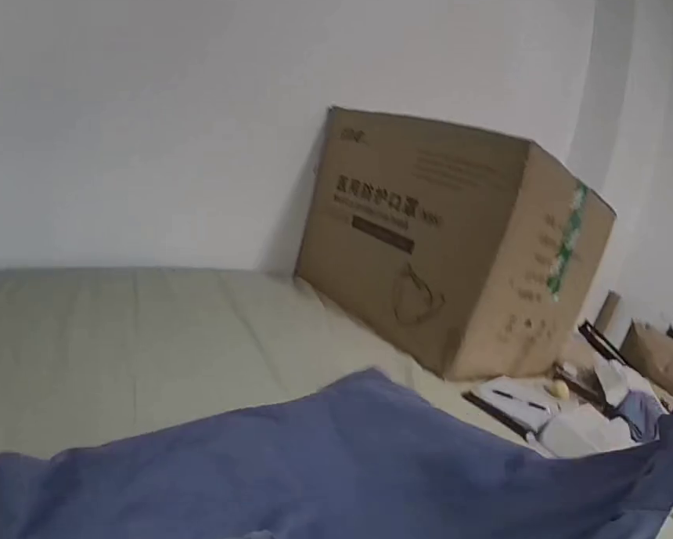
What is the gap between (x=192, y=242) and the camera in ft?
3.635

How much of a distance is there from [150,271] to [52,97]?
468 mm

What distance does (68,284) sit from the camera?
0.791 metres

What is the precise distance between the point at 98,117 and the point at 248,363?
0.654 m

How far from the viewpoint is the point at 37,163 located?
0.815 metres

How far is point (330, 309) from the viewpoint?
108.9 cm

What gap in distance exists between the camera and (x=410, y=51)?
4.350 feet

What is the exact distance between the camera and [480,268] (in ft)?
2.801

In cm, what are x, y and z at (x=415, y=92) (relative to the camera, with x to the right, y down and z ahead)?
(27.0, -56.5, 138.7)

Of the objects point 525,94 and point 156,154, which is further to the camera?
point 525,94

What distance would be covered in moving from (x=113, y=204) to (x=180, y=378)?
57.6 centimetres

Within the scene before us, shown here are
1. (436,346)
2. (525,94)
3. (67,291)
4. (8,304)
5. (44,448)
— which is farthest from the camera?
(525,94)

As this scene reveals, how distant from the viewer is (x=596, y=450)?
674 mm

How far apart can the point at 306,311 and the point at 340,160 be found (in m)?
0.440

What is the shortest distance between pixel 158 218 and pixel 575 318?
1.126m

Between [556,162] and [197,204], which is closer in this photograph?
[556,162]

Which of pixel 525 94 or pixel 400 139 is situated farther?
pixel 525 94

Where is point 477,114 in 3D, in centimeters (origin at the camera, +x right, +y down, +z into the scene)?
(53.1, -57.8, 158.2)

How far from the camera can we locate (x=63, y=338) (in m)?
0.581

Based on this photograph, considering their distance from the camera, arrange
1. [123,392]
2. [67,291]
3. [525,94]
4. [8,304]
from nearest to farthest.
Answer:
[123,392] < [8,304] < [67,291] < [525,94]

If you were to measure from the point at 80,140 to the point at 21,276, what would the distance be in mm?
332

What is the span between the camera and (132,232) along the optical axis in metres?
1.000

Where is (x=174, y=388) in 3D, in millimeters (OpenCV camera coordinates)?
(-209, 153, 537)
